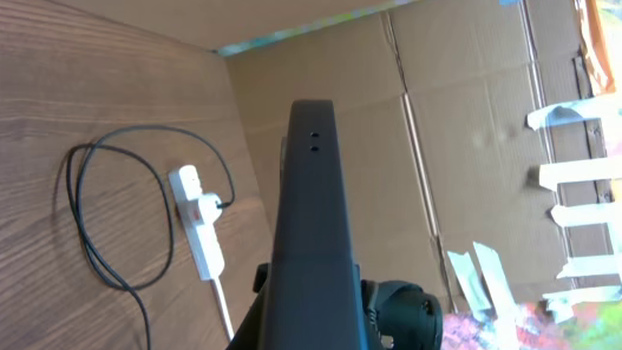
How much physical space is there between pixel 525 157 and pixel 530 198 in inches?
4.15

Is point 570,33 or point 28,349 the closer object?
point 28,349

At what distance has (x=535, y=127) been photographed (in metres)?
0.915

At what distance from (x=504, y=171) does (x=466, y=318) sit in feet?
1.343

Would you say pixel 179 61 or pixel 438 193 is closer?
pixel 179 61

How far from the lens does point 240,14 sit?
0.710 meters

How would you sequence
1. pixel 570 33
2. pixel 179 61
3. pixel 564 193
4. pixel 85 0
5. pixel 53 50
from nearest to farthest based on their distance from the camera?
pixel 53 50
pixel 85 0
pixel 179 61
pixel 570 33
pixel 564 193

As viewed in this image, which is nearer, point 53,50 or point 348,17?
point 53,50

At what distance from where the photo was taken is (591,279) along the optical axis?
3.163ft

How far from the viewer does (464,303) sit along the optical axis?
3.369 feet

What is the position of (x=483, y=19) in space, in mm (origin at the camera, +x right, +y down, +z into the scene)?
(409, -370, 888)

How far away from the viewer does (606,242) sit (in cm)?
94.0

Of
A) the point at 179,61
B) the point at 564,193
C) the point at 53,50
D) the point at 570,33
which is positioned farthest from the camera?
the point at 564,193

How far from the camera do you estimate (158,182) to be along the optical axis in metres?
0.634

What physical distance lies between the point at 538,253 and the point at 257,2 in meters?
0.896

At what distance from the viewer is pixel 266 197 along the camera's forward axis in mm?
1064

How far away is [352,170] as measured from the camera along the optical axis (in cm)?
101.0

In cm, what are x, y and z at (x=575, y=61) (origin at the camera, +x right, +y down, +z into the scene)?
(61.7, -26.4, 87.3)

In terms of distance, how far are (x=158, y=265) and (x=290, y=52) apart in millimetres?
625

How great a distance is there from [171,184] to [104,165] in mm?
149

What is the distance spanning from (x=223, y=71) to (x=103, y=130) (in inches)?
20.16

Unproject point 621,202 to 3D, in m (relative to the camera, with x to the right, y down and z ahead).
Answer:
(0.752, 0.066, 0.916)

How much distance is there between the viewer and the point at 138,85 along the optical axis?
2.078ft
